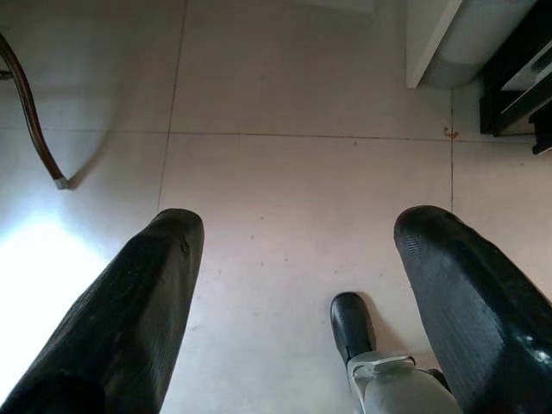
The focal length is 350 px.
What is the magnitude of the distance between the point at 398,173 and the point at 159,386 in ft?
2.103

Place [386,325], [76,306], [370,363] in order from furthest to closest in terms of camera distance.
1. [386,325]
2. [370,363]
3. [76,306]

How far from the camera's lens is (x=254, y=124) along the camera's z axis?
0.694 meters

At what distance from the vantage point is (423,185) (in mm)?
646

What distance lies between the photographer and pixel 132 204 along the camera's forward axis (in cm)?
68.9

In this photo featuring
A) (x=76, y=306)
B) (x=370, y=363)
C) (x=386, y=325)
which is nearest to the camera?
(x=76, y=306)

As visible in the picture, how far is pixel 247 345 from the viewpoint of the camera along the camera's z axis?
62.6 cm

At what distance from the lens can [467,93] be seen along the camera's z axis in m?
0.666

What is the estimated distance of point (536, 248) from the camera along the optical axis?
0.607 meters

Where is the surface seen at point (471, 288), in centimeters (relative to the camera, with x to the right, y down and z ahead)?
(3.7, 1.6, 6.7)

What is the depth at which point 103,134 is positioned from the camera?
2.367 feet

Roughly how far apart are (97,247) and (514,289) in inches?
28.93

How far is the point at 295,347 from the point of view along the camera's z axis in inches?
24.37

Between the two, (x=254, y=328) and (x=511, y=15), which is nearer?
(x=511, y=15)

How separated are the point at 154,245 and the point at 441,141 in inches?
26.95

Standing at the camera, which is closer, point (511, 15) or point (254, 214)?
point (511, 15)

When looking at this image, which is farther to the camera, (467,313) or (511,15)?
(511,15)

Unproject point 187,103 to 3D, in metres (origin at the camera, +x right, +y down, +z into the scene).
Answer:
(-0.186, -0.213, 0.717)

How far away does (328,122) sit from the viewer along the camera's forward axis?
68.0cm

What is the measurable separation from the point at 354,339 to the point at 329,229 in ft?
0.633

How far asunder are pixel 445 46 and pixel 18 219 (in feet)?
2.819

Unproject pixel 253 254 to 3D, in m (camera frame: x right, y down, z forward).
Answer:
(-0.047, 0.089, 0.652)

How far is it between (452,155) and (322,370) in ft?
1.497
